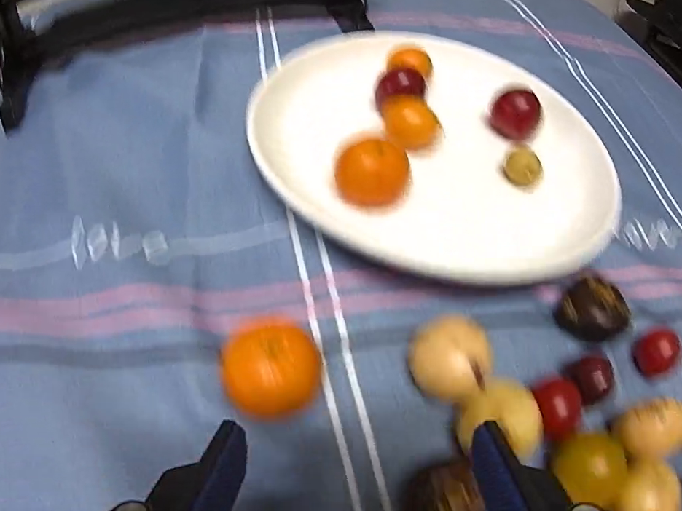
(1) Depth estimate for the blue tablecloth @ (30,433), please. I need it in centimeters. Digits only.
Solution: 17.6
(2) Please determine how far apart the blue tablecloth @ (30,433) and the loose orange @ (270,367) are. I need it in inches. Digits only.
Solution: 5.3
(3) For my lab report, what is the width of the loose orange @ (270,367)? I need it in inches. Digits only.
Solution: 1.7
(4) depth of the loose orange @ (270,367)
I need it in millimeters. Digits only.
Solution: 181
